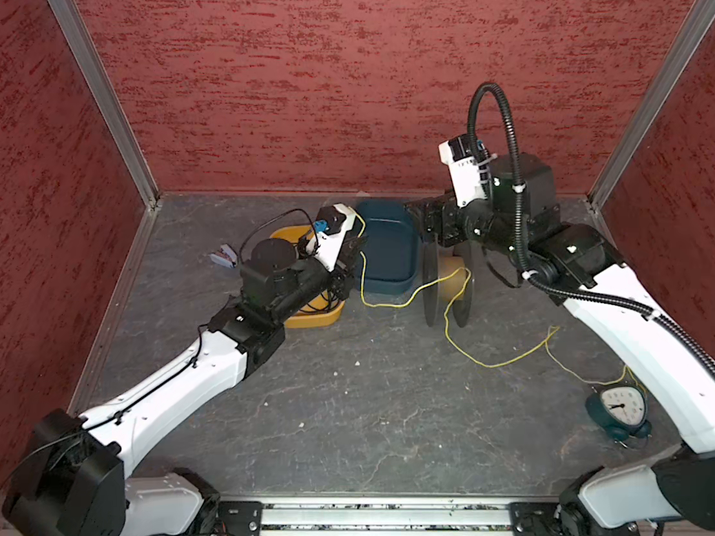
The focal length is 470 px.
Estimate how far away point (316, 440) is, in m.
0.849
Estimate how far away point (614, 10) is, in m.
0.889
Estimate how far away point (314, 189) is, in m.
1.281
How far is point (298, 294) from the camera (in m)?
0.653
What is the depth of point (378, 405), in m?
0.890
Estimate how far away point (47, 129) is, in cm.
86.1
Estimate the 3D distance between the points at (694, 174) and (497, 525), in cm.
76.0
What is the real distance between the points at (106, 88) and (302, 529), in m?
0.954
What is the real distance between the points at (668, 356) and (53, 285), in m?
0.967
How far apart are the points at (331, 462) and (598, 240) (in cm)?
59.4
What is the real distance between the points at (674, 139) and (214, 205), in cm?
107.3
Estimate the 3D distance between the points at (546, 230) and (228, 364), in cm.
40.1
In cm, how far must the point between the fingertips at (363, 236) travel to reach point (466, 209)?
19.1
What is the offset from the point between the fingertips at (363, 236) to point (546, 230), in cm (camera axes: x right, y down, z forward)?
20.6, -0.5, -21.8
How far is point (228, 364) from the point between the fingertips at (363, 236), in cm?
30.4
